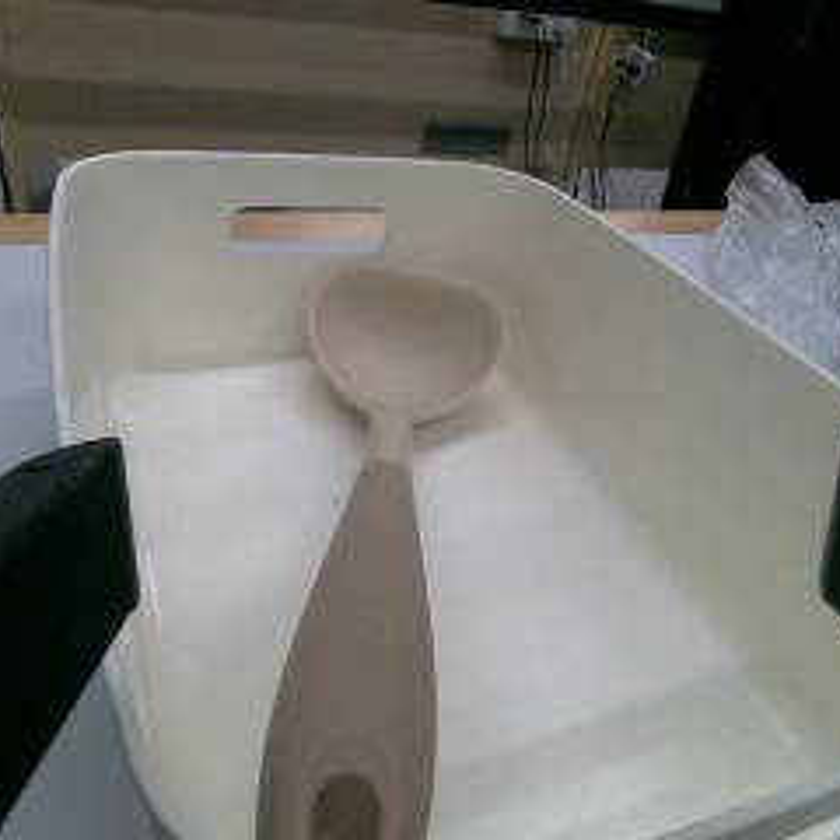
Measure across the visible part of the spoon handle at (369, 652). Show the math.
True size ≈ 2.2 cm
Edge pixels: (291, 647), (430, 657)
Size in the image = √((430 − 291)² + (657 − 647)²) = 139 px
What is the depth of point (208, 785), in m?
0.187
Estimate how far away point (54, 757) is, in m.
0.190
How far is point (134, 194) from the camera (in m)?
0.279
